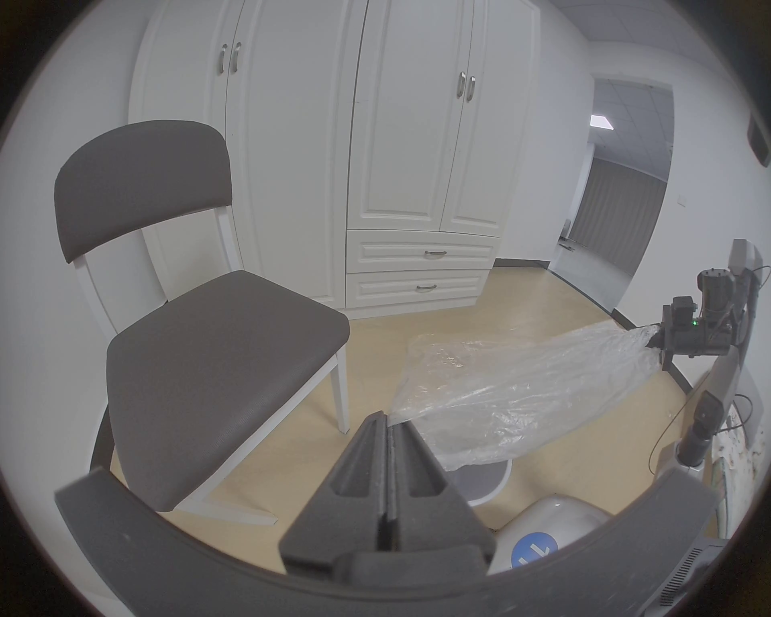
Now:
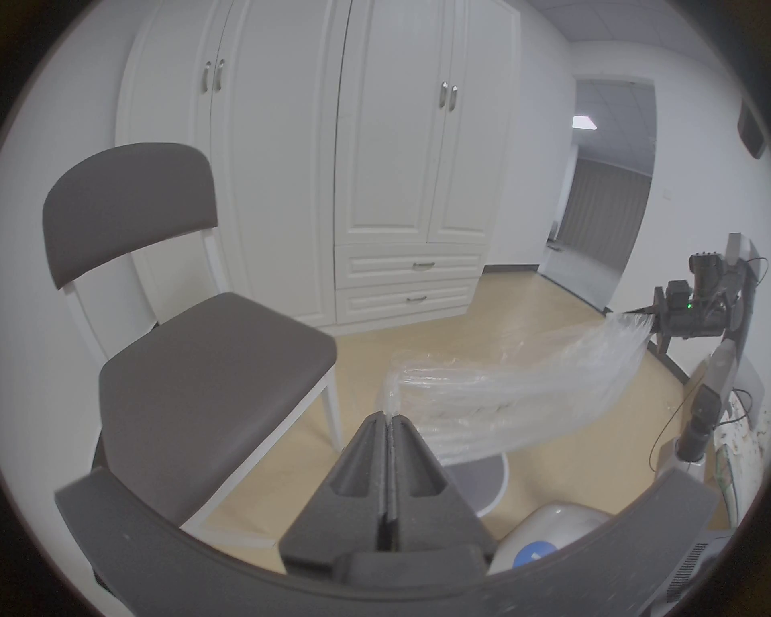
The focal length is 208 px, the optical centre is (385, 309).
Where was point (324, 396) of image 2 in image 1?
[334, 375]
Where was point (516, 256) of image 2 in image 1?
[527, 251]
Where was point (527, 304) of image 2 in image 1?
[536, 300]
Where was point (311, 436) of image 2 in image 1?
[316, 417]
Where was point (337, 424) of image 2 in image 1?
[344, 404]
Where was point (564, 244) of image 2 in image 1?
[576, 243]
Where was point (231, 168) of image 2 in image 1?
[247, 148]
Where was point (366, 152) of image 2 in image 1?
[383, 137]
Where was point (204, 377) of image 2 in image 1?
[216, 350]
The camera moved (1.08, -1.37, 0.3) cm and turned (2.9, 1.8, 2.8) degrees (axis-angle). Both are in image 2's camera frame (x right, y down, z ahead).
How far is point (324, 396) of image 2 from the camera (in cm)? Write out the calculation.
Match in image 1: (334, 375)
Lens distortion: small
Corrected for the turn = (334, 375) rotated by (-2.9, -1.8, -2.8) degrees = (330, 390)
Disparity in x = 330 - 324 = 6 px, too small to triangulate
Estimated depth ≈ 38.9 cm
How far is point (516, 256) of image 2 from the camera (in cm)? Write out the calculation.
Match in image 1: (527, 251)
Lens distortion: too large to triangulate
Estimated depth ≈ 194.5 cm
